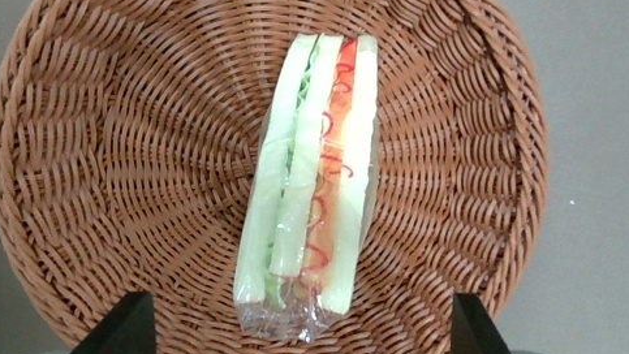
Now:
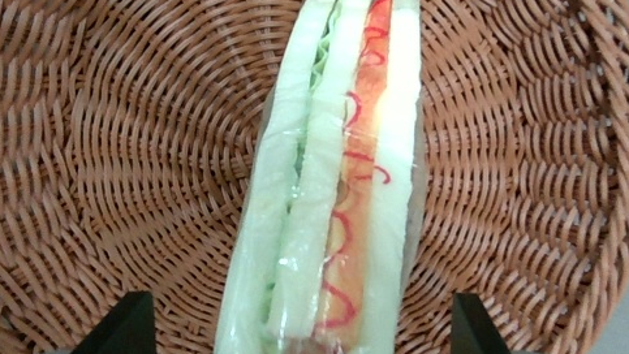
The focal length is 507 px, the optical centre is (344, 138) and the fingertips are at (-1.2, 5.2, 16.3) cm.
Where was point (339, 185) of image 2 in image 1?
[317, 177]
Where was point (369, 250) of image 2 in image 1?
[338, 220]
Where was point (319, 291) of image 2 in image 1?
[304, 246]
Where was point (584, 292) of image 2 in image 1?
[499, 262]
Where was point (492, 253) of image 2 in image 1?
[436, 237]
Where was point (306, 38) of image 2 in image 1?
[293, 71]
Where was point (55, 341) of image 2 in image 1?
[90, 305]
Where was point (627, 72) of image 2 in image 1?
[527, 99]
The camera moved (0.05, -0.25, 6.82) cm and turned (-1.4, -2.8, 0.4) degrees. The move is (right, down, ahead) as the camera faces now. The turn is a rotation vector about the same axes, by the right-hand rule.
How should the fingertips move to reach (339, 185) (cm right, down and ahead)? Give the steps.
Same point in image 1: (317, 177)
Lens distortion: small
Without the rotation = (317, 177) rotated by (1.4, 2.8, -0.4) degrees = (342, 165)
Parallax in y = 165 − 185 = -20 px
Pixels from centre = 165 − 138 = 27 px
Depth = (focal length × move down − pixels from centre × move ahead) ÷ parallax = (507 × (-0.25) − 27 × 6.82) ÷ (-20) = (-126.75 − 184.14) ÷ (-20) = -310.89 ÷ (-20) = 15.5 cm
Right of the camera = (x − centre x) × depth ÷ focal length = (339 − 344) × 15.5 ÷ 507 = -0.2 cm
Down from the camera = (y − centre y) × depth ÷ focal length = (185 − 138) × 15.5 ÷ 507 = 1.4 cm
From the fingertips = (right, down, depth) − fingertips = (-0.2, 1.4, 15.5) − (-1.2, 5.2, 16.3) = (1.0, -3.8, -0.8) cm
Is that point where the fingertips would close? no
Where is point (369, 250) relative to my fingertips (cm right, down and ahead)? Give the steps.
Same point in image 1: (338, 220)
Lens distortion: small
Without the rotation = (338, 220) rotated by (1.4, 2.8, -0.4) degrees = (363, 207)
Parallax in y = 207 − 250 = -43 px
Pixels from centre = 207 − 138 = 69 px
Depth = (focal length × move down − pixels from centre × move ahead) ÷ parallax = (507 × (-0.25) − 69 × 6.82) ÷ (-43) = (-126.75 − 470.58) ÷ (-43) = -597.33 ÷ (-43) = 13.9 cm
Right of the camera = (x − centre x) × depth ÷ focal length = (369 − 344) × 13.9 ÷ 507 = 0.7 cm
Down from the camera = (y − centre y) × depth ÷ focal length = (250 − 138) × 13.9 ÷ 507 = 3.1 cm
From the fingertips = (right, down, depth) − fingertips = (0.7, 3.1, 13.9) − (-1.2, 5.2, 16.3) = (1.9, -2.1, -2.4) cm
Is that point where the fingertips would close? no
